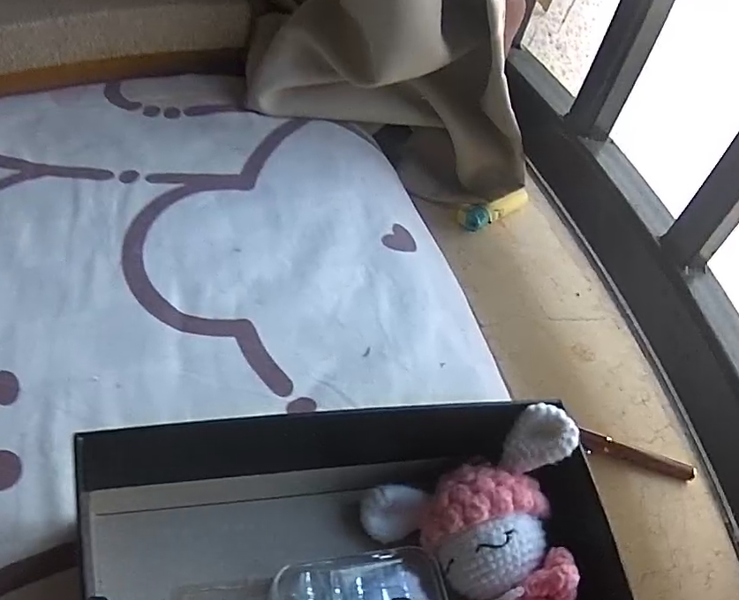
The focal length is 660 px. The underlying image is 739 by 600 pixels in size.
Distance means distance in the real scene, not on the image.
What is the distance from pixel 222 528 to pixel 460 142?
298 millimetres

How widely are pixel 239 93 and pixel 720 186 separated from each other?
1.040 ft

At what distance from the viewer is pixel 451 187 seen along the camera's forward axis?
445mm

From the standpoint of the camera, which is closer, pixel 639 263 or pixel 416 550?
pixel 416 550

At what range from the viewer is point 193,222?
0.35 metres

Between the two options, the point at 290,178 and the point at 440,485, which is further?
the point at 290,178

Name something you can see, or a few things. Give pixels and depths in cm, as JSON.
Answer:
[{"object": "knitted rabbit", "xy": [503, 552], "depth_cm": 24.3}, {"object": "black box", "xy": [344, 444], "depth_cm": 25.1}]

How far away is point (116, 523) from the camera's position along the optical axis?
23.6 cm

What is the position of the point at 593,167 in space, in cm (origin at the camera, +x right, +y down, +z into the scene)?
(15.0, -9.3, 41.9)

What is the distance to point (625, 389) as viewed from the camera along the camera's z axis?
40.2 cm

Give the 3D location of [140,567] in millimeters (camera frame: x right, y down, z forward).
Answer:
(-86, 101, 228)

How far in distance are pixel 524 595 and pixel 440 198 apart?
0.27 m

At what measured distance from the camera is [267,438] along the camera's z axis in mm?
233

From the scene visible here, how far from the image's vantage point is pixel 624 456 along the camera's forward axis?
1.229 feet

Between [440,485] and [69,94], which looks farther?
[69,94]

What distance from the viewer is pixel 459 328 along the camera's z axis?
14.34 inches

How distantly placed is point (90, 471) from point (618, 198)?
1.133 feet

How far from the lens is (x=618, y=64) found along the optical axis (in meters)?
0.41
